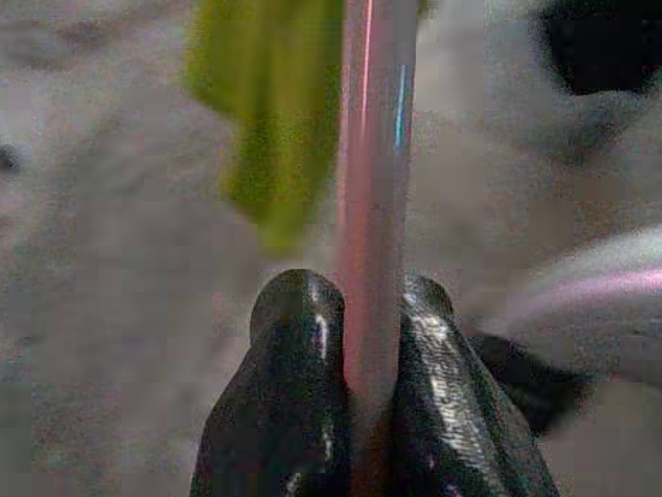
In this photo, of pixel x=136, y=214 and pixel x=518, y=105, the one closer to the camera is pixel x=136, y=214.
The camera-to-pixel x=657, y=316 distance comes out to 288 millimetres.
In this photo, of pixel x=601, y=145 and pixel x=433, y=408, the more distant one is pixel x=601, y=145.
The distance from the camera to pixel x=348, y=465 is 57 millimetres.
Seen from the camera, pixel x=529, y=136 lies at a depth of 987 millimetres.
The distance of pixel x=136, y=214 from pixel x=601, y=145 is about 789 millimetres.
